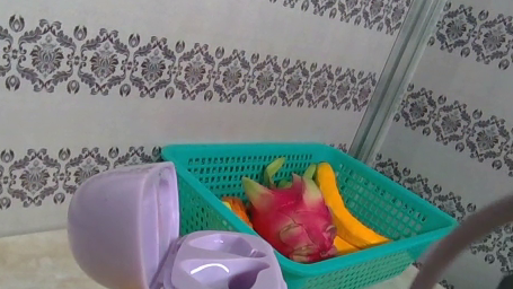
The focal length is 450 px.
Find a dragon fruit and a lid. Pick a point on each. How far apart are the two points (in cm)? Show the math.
Dragon fruit: pixel (291, 217), depth ~ 52.9 cm
Lid: pixel (123, 217), depth ~ 8.2 cm
Offset across the image ~ 11.3 cm
Depth offset = 52.9 - 8.2 = 44.7 cm
Straight-line distance = sqrt(offset across the image**2 + depth offset**2) = sqrt(11.3**2 + 44.7**2) = 46.1 cm
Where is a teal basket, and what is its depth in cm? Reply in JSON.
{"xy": [211, 169], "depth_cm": 61.2}
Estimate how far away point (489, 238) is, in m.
0.673
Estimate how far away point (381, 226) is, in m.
0.665
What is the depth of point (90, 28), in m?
0.440
